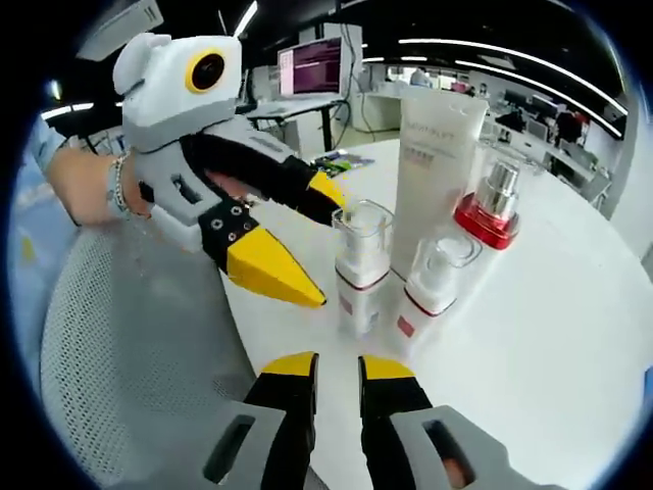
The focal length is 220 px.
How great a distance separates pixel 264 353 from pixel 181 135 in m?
0.186

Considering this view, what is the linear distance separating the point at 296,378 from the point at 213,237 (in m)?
0.069

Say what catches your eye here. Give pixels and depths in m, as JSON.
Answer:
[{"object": "small bottle", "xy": [362, 267], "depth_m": 0.120}]

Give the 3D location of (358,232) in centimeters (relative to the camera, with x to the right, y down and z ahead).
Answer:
(0.9, -1.2, 10.6)

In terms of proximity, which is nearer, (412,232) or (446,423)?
(446,423)

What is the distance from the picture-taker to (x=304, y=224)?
1.014 feet

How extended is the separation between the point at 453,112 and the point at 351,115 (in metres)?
3.495

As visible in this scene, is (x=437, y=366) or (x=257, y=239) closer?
(x=257, y=239)

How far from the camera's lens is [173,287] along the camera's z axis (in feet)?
0.755

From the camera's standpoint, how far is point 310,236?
0.946ft

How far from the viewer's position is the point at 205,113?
0.090 m

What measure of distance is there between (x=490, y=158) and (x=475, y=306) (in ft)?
0.564

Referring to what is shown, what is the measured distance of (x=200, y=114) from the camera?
8.7 centimetres

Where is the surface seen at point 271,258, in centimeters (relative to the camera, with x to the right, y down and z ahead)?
(-2.9, 0.1, 9.0)

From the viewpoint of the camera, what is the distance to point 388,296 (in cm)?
21.5

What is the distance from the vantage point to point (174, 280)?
0.239m

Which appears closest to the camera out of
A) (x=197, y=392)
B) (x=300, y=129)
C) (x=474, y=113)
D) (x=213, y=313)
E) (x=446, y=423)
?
(x=446, y=423)

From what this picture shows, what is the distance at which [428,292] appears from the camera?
0.349ft
